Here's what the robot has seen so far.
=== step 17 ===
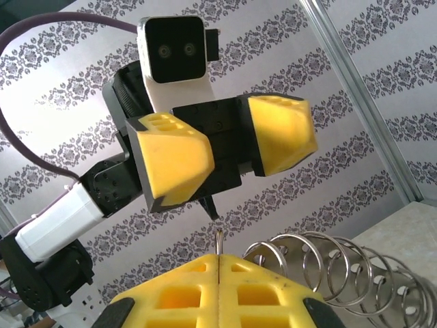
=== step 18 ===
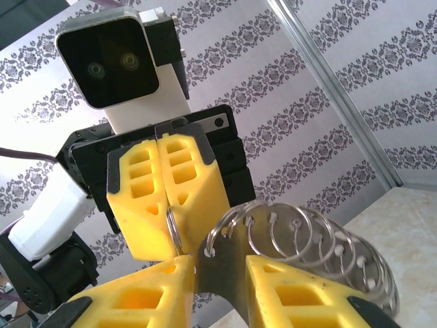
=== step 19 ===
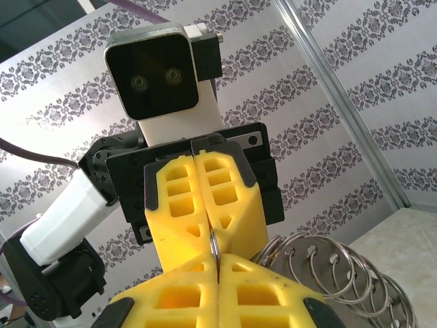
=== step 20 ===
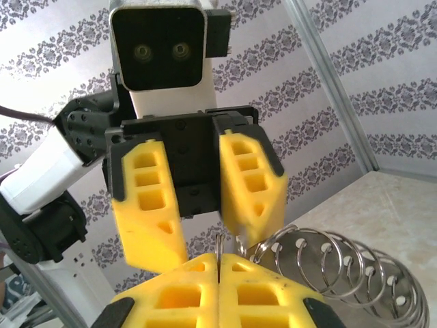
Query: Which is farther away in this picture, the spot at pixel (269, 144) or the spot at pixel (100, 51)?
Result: the spot at pixel (100, 51)
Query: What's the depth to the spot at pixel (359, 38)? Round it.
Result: 65 centimeters
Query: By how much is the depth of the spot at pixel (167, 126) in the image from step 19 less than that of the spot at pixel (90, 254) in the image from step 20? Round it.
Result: 27 centimeters
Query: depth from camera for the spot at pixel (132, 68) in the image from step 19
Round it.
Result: 14 centimeters
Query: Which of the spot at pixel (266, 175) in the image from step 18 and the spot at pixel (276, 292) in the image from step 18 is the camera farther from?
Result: the spot at pixel (266, 175) in the image from step 18
